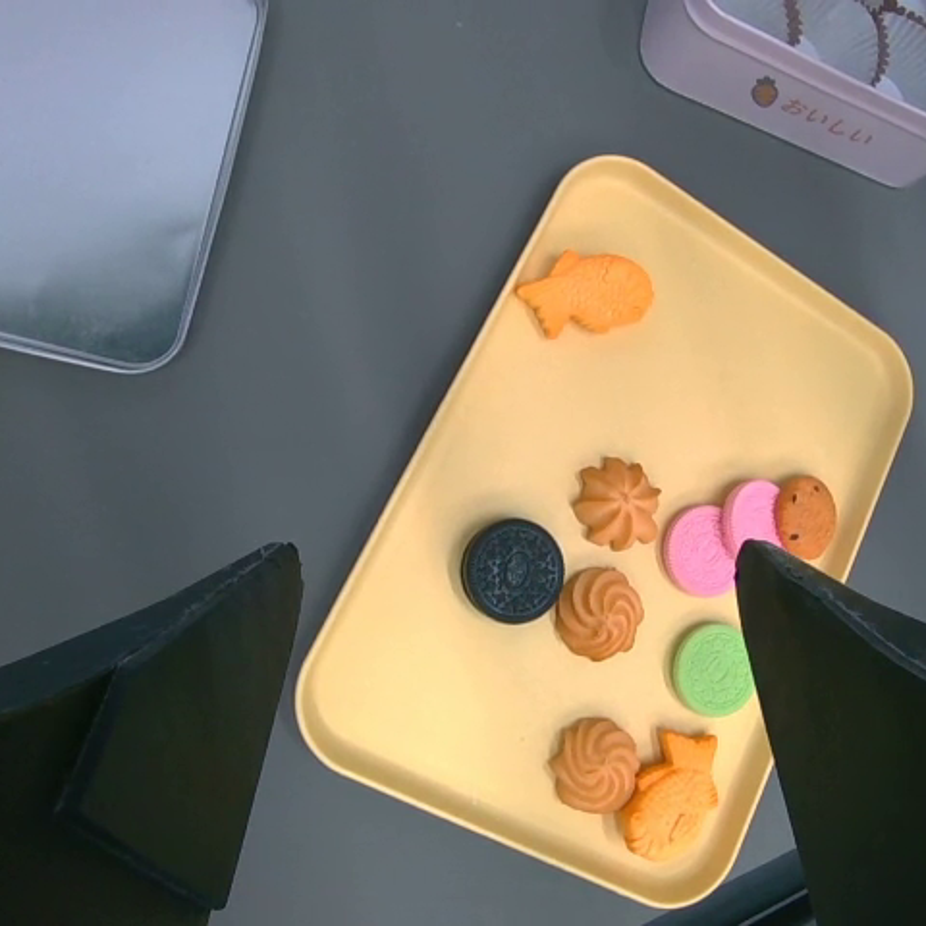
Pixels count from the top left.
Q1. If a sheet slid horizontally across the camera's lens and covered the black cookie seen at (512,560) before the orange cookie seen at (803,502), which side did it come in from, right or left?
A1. Left

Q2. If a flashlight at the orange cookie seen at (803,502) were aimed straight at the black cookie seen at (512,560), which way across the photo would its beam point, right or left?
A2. Left

